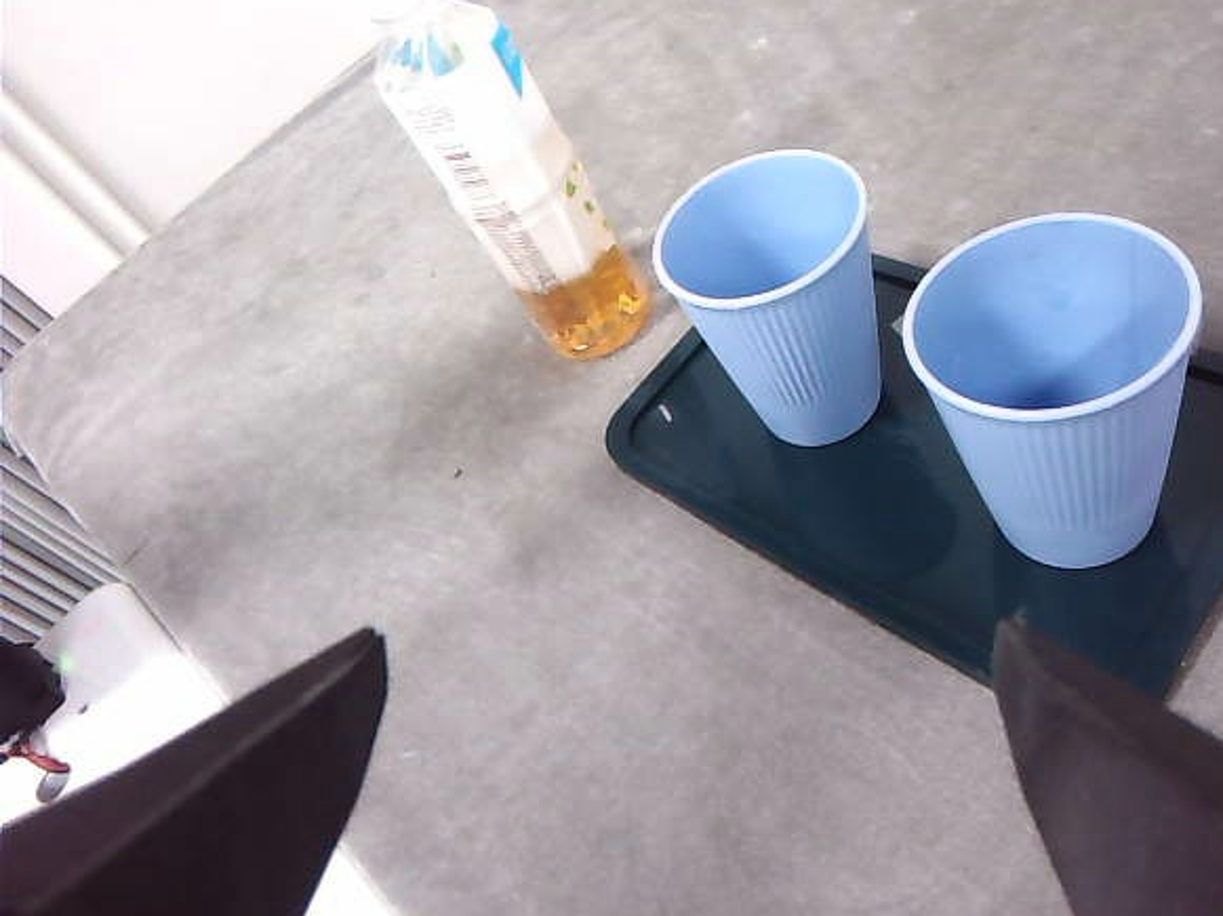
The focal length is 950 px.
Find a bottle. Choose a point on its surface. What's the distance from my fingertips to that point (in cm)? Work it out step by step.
Where the fingertips would meet: at (697, 654), depth ≈ 12.3 cm
Bottle: at (455, 83), depth ≈ 38.3 cm
Forward = object depth − fingertip depth = 38.3 − 12.3 = 26.0 cm
Right of the fingertips ≈ -9.5 cm
Down from the fingertips ≈ -16.8 cm
Distance = √(forward² + right² + down²) = √(26.0² + (-9.5)² + (-16.8)²) = 32.4 cm
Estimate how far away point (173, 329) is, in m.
0.703
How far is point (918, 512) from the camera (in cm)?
38.2
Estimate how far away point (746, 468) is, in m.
0.428
